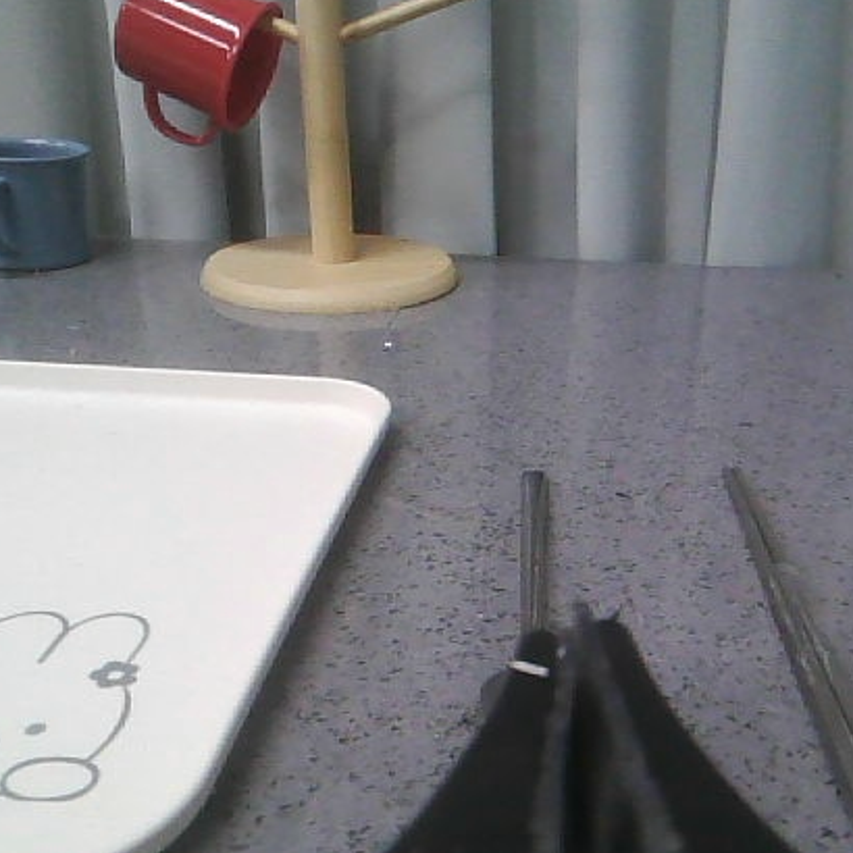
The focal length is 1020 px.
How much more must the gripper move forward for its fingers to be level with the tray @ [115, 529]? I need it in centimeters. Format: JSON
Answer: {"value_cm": 20.2}
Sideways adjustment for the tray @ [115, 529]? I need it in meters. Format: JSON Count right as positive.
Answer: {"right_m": -0.148}
